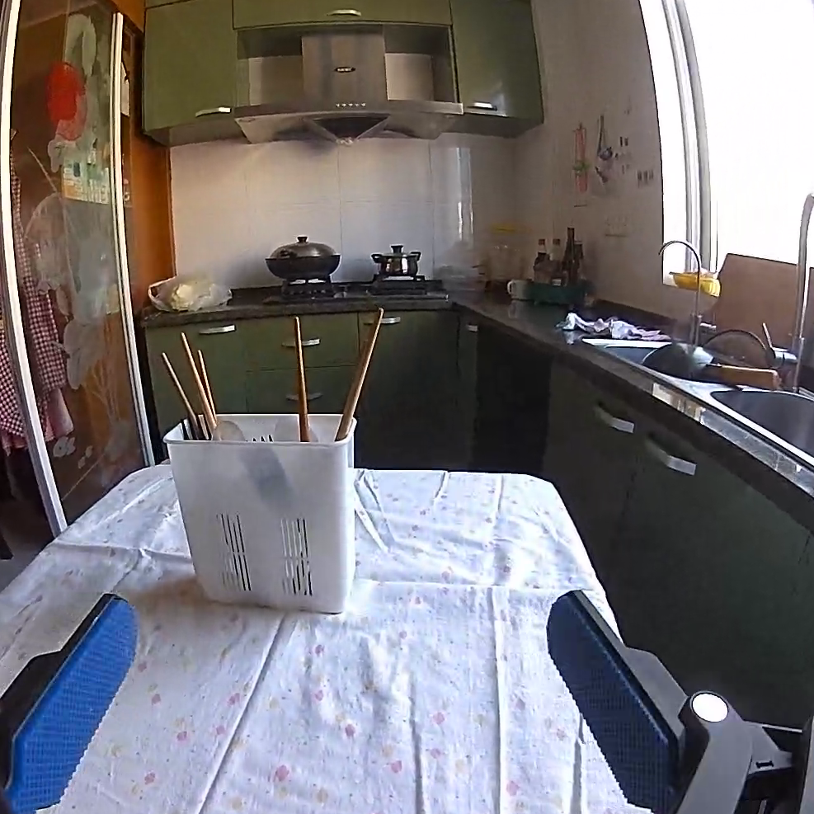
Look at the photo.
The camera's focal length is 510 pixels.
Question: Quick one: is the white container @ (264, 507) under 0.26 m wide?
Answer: yep

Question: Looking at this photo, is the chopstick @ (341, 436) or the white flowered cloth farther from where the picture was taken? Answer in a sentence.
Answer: Checking the chopstick @ (341, 436) against the white flowered cloth, the farther from the camera turns out to be the chopstick.

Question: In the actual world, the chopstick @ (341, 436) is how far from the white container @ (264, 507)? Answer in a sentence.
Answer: Taking depth into account, the chopstick @ (341, 436) and the white container @ (264, 507) are 0.080 m apart.

